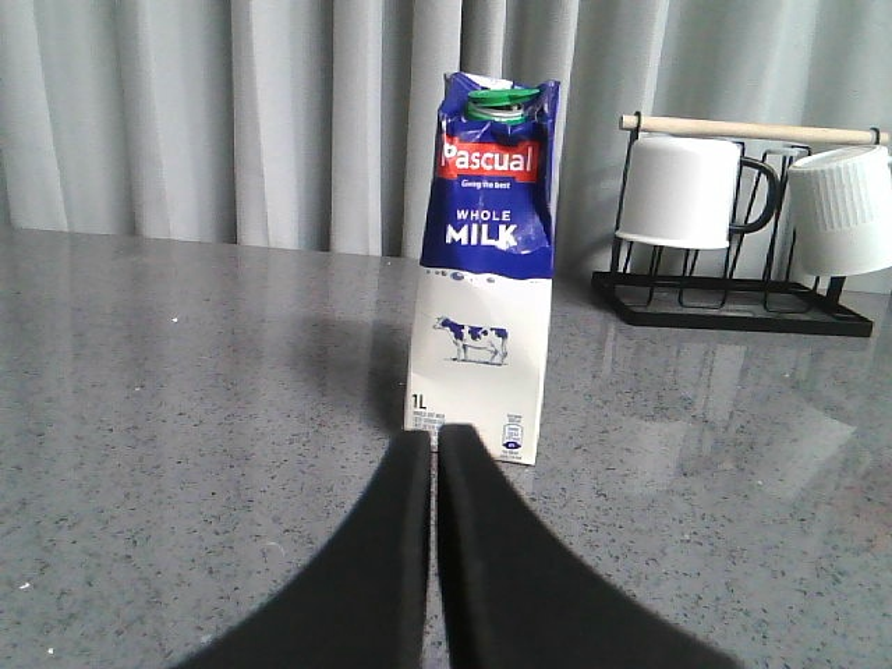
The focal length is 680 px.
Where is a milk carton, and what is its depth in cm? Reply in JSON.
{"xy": [478, 354], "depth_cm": 35.6}
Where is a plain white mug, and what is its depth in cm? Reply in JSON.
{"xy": [679, 194], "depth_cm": 57.1}
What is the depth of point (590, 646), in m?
0.060
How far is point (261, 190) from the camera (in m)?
0.767
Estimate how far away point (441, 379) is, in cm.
36.4
